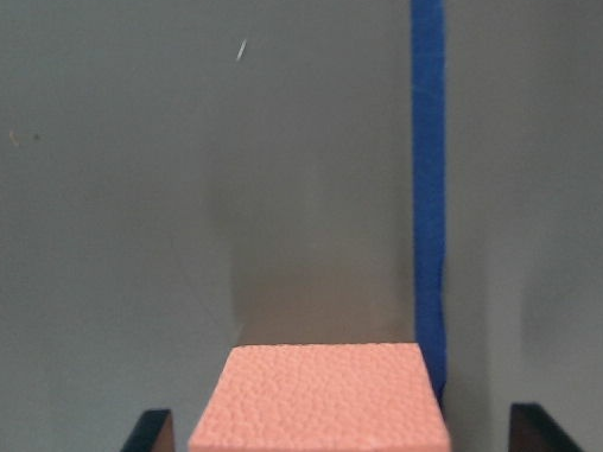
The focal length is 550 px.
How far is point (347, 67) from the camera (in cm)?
16.5
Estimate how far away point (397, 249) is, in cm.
17.2
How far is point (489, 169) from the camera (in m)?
0.167
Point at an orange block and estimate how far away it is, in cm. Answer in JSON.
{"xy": [313, 424], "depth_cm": 12.9}
